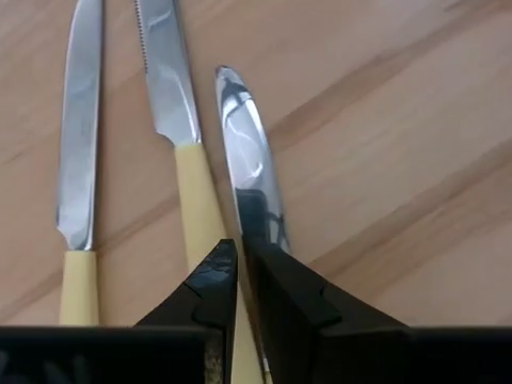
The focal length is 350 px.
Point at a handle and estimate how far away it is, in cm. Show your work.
Pixel: (80, 277)
Edge pixels: (62, 288), (96, 288)
Apparent size = 96 - 62 = 34 px
Real size: about 1.3 cm
Depth = focal length * real size / apparent size = 350 * 1.3 / 34 = 13.4 cm
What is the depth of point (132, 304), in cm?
12.8
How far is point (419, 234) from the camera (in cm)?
11.6
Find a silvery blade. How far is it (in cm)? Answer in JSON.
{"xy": [75, 174], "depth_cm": 12.8}
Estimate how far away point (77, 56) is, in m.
0.13
